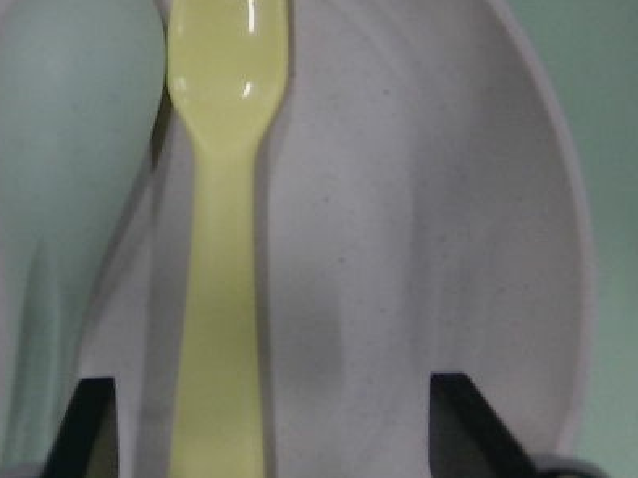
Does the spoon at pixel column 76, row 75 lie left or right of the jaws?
left

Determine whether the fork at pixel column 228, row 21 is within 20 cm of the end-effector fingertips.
yes

